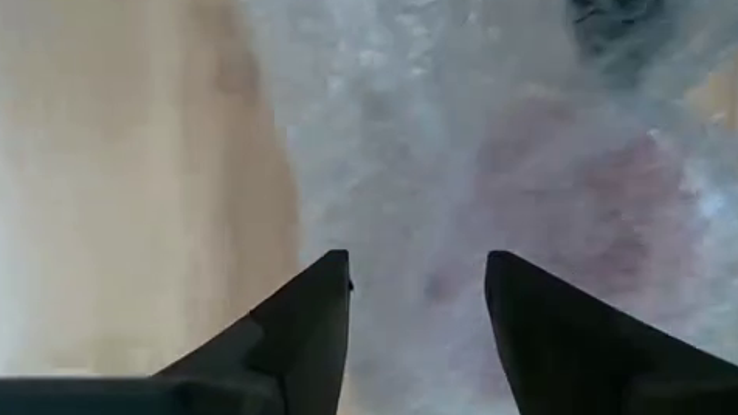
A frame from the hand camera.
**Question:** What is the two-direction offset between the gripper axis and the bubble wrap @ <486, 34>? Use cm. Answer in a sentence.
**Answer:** Move 3.9 cm to the right and 4.2 cm up to align with the bubble wrap @ <486, 34>.

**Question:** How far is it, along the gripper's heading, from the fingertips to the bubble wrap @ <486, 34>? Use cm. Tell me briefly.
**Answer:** Roughly 14.2 cm.

